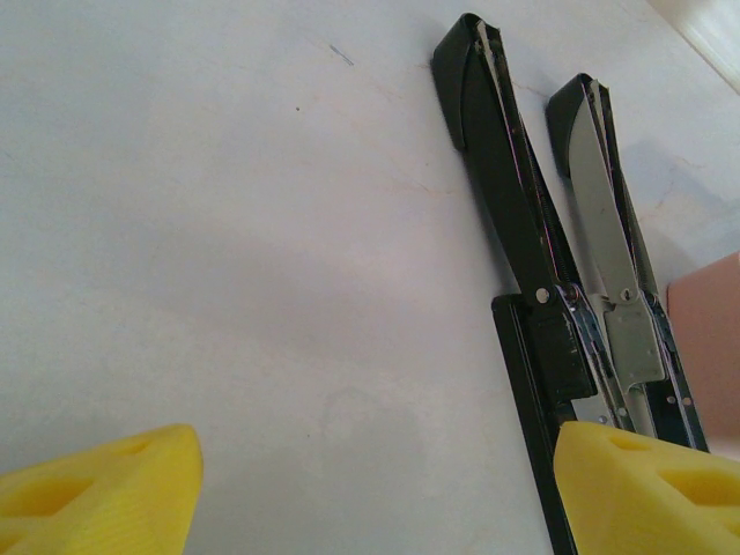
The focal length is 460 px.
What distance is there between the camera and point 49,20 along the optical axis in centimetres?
13.3

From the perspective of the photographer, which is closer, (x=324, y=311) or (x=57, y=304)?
(x=57, y=304)

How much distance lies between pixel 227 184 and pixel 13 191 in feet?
0.183

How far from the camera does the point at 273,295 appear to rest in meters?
0.143

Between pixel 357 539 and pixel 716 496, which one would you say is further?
pixel 357 539

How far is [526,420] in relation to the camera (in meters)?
0.181

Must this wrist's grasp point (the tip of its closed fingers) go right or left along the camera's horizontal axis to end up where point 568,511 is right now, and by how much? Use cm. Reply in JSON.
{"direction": "right", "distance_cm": 3.7}

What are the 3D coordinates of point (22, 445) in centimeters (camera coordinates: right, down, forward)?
(-7.7, 3.7, 9.9)

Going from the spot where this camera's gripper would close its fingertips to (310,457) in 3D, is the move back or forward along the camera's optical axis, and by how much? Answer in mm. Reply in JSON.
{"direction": "forward", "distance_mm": 39}

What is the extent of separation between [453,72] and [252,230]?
0.134m

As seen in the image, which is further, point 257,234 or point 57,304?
point 257,234

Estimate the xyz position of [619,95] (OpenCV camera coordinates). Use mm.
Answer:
(199, -145, 361)

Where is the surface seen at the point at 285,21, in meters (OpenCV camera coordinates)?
(-0.035, -0.105, 0.186)

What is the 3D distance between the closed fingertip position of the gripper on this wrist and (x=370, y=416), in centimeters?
5.5

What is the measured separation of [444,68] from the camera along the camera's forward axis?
0.222 metres

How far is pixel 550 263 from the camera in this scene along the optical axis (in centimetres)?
18.3

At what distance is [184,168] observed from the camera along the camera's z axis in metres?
0.141

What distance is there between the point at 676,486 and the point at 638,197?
298mm

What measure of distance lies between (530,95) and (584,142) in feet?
0.162

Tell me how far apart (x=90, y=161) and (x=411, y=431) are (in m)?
0.128

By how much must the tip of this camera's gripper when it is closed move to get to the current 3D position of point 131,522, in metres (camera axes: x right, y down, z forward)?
(-0.038, 0.003, -0.024)

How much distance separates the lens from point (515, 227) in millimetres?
193

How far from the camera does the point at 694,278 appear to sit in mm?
277

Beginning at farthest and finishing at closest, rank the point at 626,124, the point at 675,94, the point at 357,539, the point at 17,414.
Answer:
the point at 675,94 → the point at 626,124 → the point at 357,539 → the point at 17,414

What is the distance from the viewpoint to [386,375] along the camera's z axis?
156 millimetres

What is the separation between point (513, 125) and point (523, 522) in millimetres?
162

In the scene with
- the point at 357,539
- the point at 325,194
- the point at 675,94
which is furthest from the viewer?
the point at 675,94
